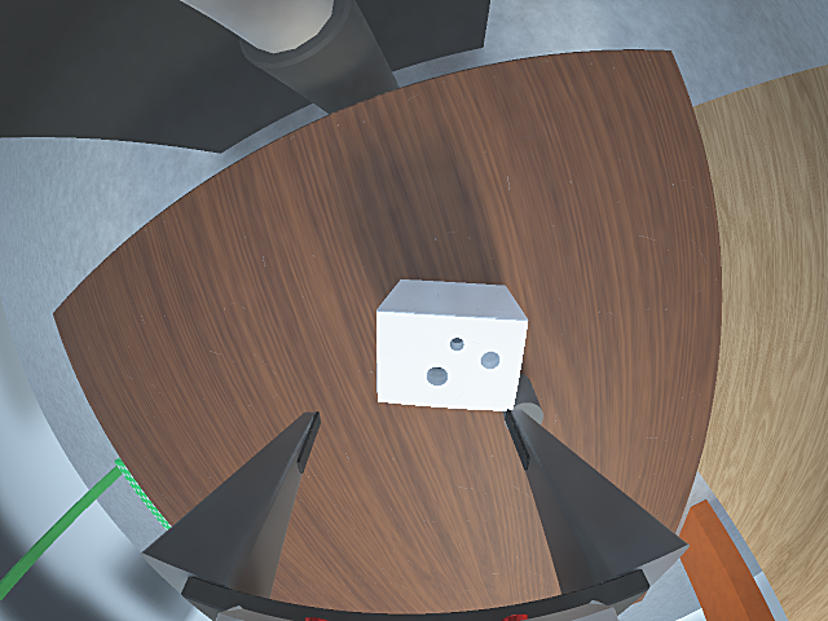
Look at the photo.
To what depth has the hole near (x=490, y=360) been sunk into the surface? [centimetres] 0.8 centimeters
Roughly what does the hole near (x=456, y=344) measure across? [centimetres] 0.7 centimeters
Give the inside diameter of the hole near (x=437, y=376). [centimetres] 1.1 centimeters
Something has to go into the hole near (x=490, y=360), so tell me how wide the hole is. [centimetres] 0.9 centimeters
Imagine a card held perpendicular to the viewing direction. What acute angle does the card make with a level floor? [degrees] 18 deg
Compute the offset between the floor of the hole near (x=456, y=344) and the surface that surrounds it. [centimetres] 1.0 centimeters
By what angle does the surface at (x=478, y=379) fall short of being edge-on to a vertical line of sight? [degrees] 90 deg
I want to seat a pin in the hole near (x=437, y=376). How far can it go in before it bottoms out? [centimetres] 1.9 centimeters
